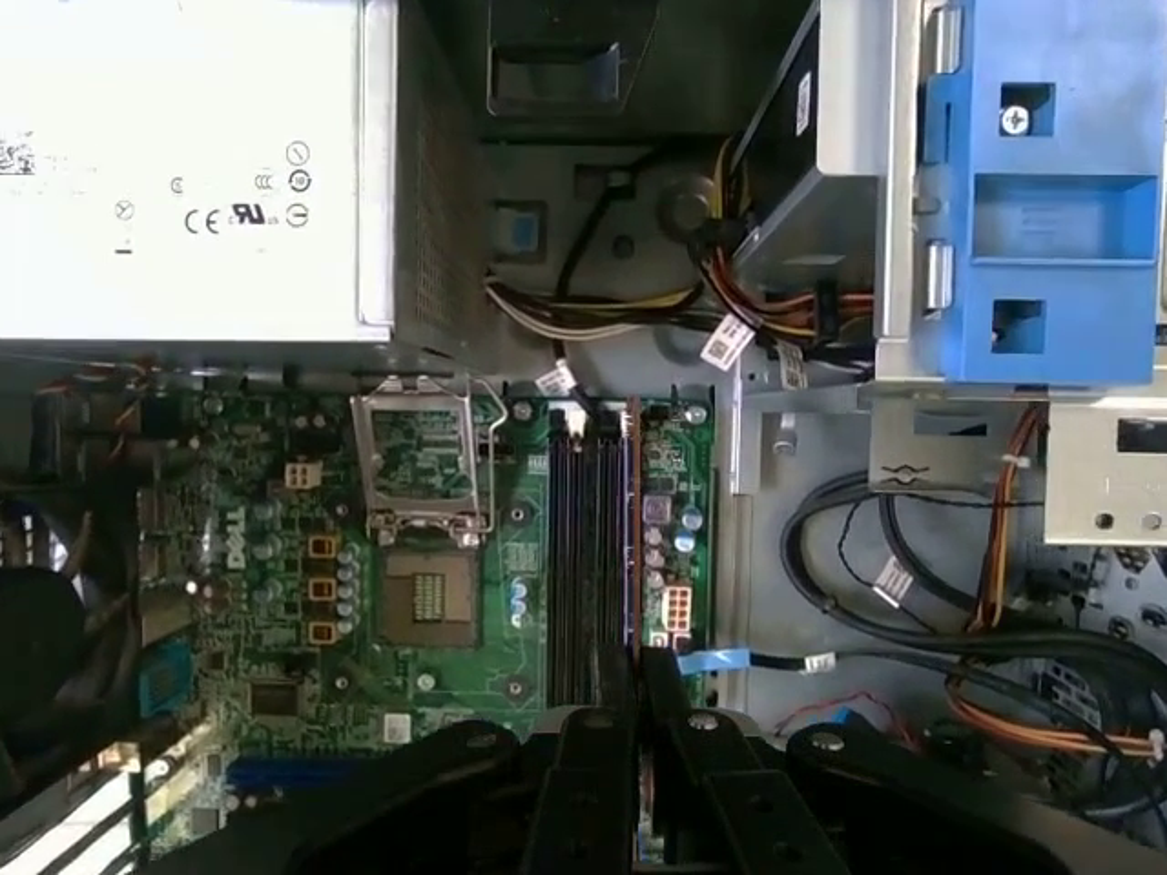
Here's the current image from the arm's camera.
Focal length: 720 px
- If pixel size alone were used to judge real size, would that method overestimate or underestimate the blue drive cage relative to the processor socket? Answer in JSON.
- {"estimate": "overestimate"}
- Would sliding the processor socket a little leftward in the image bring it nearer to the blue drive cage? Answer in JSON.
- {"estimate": "no"}
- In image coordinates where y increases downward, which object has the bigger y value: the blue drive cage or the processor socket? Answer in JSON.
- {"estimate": "the processor socket"}
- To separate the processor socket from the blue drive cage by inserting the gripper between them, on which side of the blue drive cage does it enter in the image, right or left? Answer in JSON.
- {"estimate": "left"}
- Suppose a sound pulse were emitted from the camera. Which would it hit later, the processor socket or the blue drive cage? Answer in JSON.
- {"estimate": "the processor socket"}
